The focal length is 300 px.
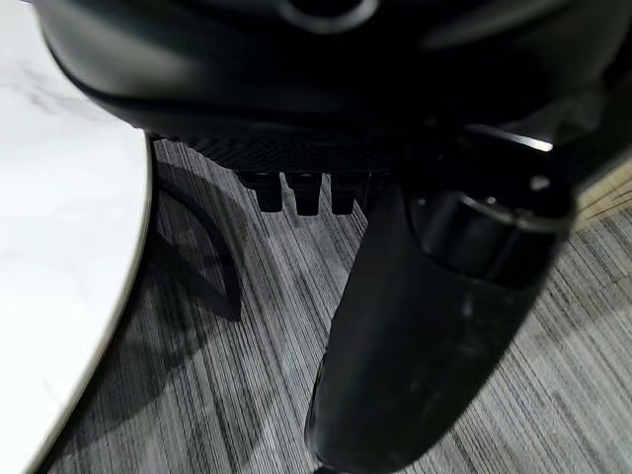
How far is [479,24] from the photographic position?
0.141 ft

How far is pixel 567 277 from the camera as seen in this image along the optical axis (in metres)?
0.65

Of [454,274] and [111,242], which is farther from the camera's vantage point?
[111,242]

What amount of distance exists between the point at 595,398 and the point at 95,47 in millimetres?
810

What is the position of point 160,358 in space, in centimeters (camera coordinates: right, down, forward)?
(-34.7, 21.9, 59.4)

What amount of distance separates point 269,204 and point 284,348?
0.51 metres

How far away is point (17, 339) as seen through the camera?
0.21 metres

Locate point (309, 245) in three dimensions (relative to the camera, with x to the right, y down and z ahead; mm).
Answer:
(-57, -9, 696)

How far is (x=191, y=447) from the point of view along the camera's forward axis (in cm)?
53.6

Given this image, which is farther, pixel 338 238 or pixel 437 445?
pixel 338 238

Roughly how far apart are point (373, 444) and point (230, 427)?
1.929ft

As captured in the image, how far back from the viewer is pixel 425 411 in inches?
2.49

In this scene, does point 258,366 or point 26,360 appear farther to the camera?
point 258,366

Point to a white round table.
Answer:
(60, 248)

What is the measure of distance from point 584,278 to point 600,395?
23.4 cm

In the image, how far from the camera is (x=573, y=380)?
1.895 feet

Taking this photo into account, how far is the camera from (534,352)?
59.5 centimetres

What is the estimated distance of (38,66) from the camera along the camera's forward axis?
0.33m
